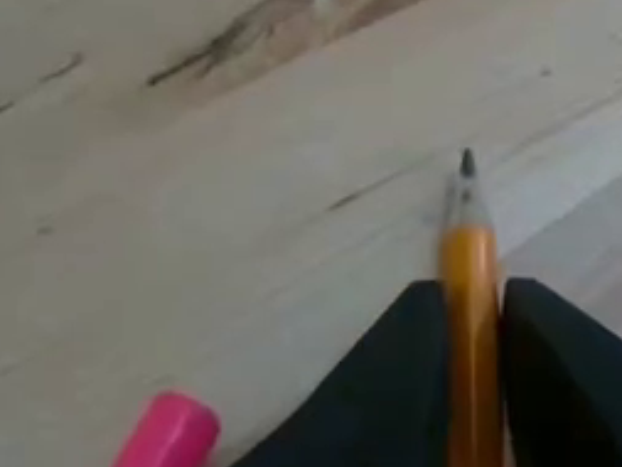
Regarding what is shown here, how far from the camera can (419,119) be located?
11.1 cm

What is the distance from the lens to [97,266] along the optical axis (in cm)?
9.9

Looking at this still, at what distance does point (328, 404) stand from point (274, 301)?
3.0cm

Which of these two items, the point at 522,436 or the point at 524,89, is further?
the point at 524,89

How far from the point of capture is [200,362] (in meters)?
0.097

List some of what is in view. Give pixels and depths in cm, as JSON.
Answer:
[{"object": "thin orange pencil", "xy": [468, 374], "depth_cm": 9.3}]

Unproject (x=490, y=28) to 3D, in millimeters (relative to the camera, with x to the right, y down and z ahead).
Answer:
(27, -31, 118)

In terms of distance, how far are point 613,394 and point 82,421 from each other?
0.057 metres

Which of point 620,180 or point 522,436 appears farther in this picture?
point 620,180

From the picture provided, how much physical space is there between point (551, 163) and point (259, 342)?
4.8 cm

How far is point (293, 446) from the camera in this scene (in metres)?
0.065

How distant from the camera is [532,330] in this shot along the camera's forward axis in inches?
3.41

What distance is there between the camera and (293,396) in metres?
0.096

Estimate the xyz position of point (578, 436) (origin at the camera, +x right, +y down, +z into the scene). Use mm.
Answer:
(24, 18, 70)

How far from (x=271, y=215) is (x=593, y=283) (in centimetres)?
4.4

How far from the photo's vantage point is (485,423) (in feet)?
0.297

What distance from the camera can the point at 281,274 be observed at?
0.332ft
